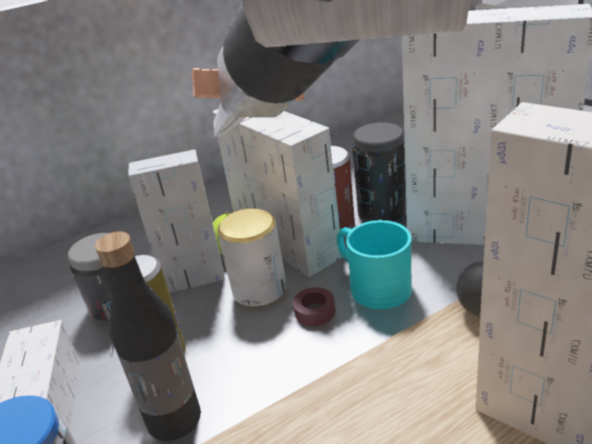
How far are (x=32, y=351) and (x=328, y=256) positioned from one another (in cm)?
38.7

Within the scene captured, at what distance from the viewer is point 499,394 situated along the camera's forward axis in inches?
22.23

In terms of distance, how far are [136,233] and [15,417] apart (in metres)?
0.49

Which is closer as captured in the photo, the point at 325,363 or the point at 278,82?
the point at 278,82

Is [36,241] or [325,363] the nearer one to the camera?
[325,363]

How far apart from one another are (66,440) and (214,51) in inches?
26.41

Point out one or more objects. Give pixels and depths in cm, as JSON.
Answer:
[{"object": "box", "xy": [476, 99], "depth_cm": 71.9}, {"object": "can", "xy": [252, 257], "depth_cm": 73.1}]

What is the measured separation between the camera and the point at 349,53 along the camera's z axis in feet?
3.71

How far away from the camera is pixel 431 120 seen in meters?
0.75

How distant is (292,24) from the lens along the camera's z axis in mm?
294

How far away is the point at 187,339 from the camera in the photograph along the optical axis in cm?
74.1

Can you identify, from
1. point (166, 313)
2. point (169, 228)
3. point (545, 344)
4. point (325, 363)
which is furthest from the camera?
point (169, 228)

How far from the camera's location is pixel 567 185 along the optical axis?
417mm

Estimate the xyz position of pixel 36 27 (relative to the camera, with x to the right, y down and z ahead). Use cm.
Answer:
(-36.2, -27.2, 83.1)

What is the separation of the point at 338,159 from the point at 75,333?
42.2cm

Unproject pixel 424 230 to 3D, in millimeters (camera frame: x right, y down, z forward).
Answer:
(181, 12, 841)

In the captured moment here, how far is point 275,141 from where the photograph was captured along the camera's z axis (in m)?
0.73

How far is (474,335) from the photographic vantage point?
2.243 feet
